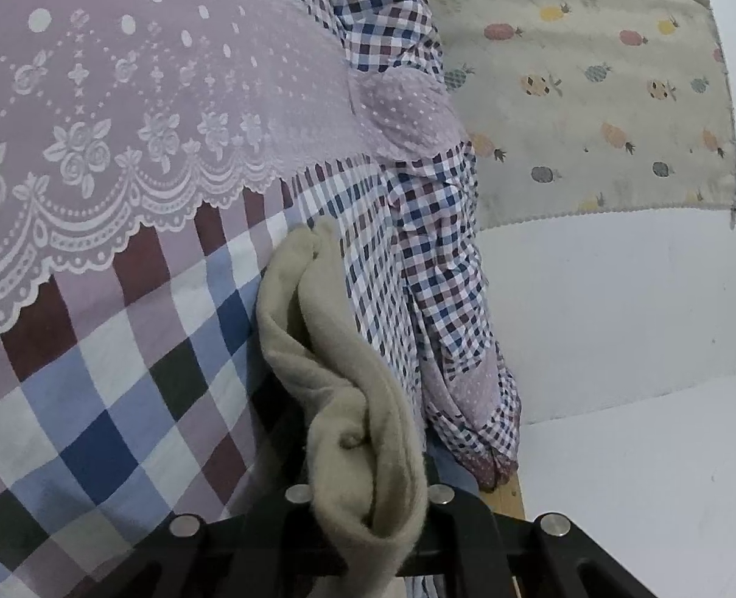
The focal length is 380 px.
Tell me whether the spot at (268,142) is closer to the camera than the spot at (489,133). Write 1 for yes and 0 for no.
1

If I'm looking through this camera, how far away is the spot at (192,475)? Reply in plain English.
It's 13 cm away.

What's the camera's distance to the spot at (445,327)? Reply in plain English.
101 cm from the camera.

